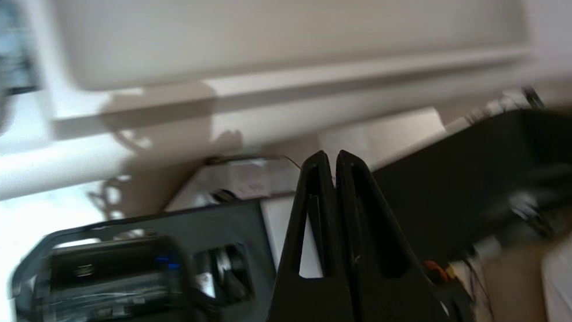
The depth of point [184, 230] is 374 millimetres.
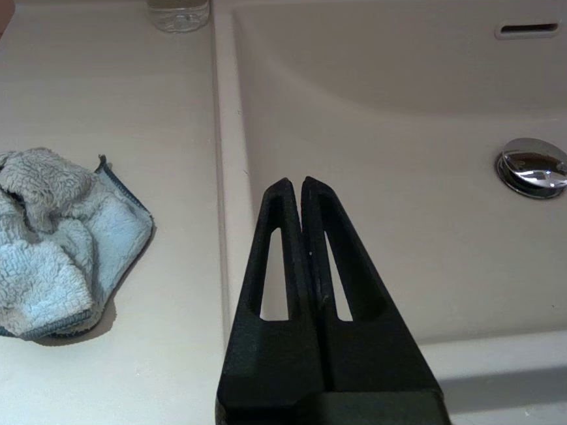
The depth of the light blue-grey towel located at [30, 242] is 228 millimetres.
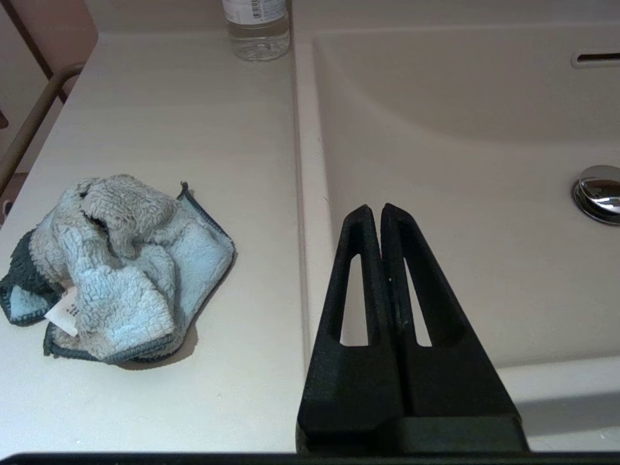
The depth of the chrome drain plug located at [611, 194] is 368 millimetres.
